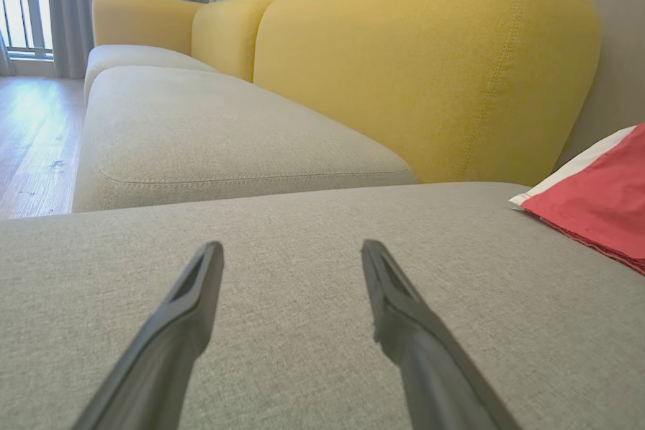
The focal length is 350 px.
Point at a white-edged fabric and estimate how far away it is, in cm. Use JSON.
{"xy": [598, 149], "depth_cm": 36.4}
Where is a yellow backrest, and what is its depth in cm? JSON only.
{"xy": [445, 63], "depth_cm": 62.9}
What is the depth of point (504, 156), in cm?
63.6
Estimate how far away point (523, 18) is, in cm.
53.8
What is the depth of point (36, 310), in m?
0.160
